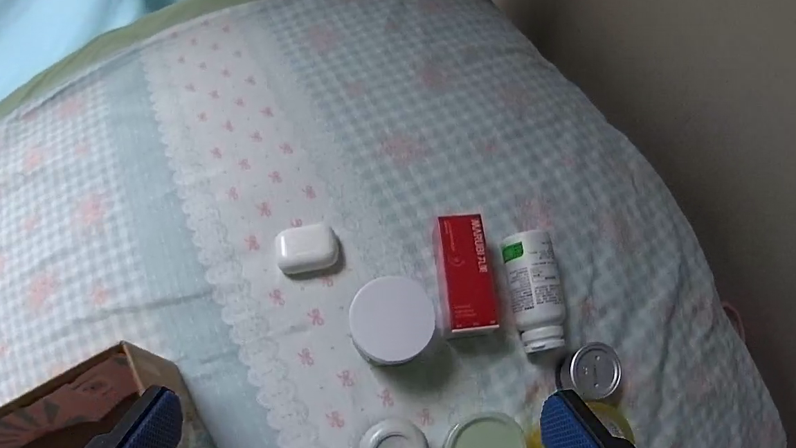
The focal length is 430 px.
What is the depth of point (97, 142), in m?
0.446
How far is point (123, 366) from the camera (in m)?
0.293
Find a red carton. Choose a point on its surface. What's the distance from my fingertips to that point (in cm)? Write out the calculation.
Where the fingertips would meet: pixel (362, 381), depth ≈ 13.1 cm
Red carton: pixel (468, 304), depth ≈ 34.5 cm
Forward = object depth - fingertip depth = 34.5 - 13.1 = 21.4 cm
Right of the fingertips ≈ 8.8 cm
Down from the fingertips ≈ -0.7 cm
Total distance = √(forward² + right² + down²) = √(21.4² + 8.8² + (-0.7)²) = 23.1 cm
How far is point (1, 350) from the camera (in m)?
0.352
